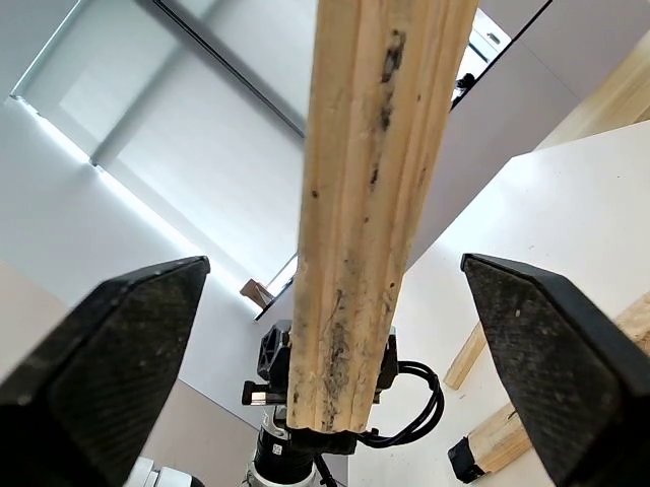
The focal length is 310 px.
Prompt: Tell me the distance from the viewpoint to pixel (339, 52). Use a full sentence.
Response: The camera sees pixel (339, 52) at a depth of 7.3 centimeters.

Prompt: Pixel (528, 424) is how far from the camera? Use a full sentence.
Response: The estimated depth of pixel (528, 424) from the camera is 6.7 centimeters.

Prompt: Which is closest to the camera between pixel (326, 314) and pixel (378, 136)? Use a full sentence.
Response: In the comparison between pixel (326, 314) and pixel (378, 136), the closer to the camera is pixel (378, 136).

Prompt: is pixel (296, 310) more distant from the lens than pixel (528, 280)
True or false?
Response: true

